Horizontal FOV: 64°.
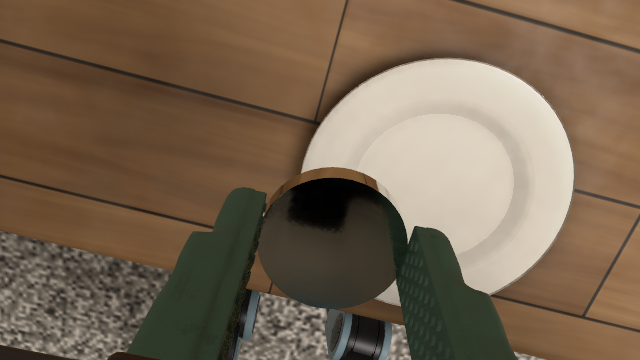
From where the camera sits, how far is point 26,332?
146.7 centimetres

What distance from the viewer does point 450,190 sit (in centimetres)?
32.6

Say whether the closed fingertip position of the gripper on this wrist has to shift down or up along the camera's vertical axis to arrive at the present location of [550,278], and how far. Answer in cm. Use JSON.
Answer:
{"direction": "down", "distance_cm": 5.1}

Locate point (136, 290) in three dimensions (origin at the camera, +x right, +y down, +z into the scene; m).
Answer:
(-0.503, 0.303, 1.398)

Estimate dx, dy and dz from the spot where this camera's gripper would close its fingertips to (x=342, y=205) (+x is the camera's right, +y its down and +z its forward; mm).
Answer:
(2, -10, -7)

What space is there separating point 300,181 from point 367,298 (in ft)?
0.14

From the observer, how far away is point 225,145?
0.33 metres

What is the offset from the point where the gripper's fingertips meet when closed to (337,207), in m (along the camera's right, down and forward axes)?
(0.001, -0.009, -0.007)

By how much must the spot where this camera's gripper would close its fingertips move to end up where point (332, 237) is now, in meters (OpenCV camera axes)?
(0.000, 0.000, -0.003)

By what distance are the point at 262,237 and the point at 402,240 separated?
0.134 ft

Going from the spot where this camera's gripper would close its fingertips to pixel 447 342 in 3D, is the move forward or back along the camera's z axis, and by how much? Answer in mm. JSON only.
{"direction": "back", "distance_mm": 48}

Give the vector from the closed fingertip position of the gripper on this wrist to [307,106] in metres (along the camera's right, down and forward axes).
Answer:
(-0.012, -0.062, 0.161)

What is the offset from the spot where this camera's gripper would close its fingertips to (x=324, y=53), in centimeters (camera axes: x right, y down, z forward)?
(-0.1, -9.1, 14.9)

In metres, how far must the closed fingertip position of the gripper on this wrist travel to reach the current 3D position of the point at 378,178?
0.18

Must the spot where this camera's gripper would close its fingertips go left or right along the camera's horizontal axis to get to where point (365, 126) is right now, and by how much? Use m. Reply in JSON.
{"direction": "right", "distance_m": 0.023}

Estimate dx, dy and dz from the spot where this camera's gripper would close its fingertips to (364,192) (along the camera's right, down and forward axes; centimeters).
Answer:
(0.8, -1.4, -0.9)

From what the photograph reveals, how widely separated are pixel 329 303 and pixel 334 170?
42mm

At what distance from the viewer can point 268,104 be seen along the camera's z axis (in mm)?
313

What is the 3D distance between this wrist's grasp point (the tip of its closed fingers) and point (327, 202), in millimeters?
13

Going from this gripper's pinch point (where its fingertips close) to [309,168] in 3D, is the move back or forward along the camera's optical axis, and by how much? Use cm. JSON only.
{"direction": "forward", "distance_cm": 16.3}
